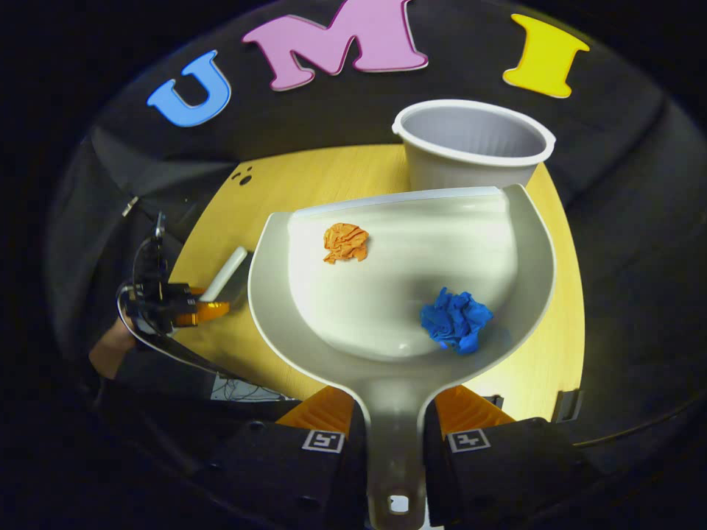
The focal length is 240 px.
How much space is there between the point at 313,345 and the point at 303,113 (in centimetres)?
44.4

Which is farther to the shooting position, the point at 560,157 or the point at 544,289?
the point at 560,157

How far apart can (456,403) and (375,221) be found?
142 mm

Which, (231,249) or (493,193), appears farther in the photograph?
(231,249)

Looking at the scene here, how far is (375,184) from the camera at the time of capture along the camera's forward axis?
1.152ft

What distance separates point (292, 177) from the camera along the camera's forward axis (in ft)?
1.404

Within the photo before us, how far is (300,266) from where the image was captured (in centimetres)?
18.2

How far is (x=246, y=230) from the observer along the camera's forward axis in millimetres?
392

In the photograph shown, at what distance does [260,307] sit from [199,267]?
0.349 metres

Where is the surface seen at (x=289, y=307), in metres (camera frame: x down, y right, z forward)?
(0.035, -0.048, 0.167)

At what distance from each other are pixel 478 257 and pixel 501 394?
180 mm

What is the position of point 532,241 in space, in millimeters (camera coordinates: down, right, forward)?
(-18, 115, 121)

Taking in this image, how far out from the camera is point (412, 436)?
7.4 cm

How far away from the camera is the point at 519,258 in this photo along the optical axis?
0.131 m

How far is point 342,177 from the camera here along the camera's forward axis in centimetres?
38.2

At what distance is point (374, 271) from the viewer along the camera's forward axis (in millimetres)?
163

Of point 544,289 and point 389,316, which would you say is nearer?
point 544,289

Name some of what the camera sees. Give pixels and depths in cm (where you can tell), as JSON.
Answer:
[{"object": "dustpan", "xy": [406, 294], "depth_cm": 15.1}, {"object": "bin", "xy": [473, 143]}]
